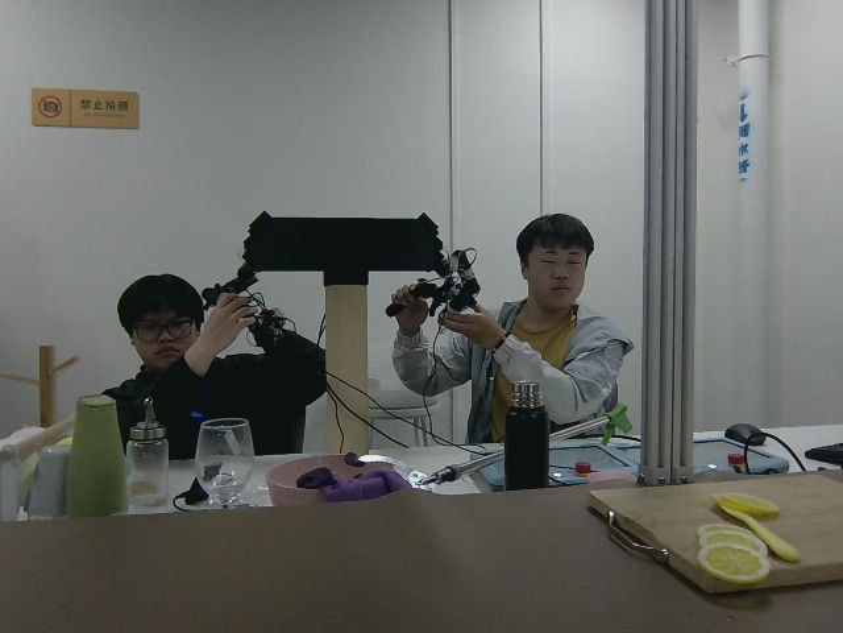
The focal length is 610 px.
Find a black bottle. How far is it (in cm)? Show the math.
Position in the image: (528, 422)
Endpoints: (506, 435), (548, 435)
Size in the image = 548 - 506 = 42 px
Real size: about 6.5 cm
Distance from the camera = focal length * real size / size in the image = 610 * 6.5 / 42 = 94.4 cm
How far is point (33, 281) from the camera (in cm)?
241.5
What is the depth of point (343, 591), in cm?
54.0
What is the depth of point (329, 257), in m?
1.36
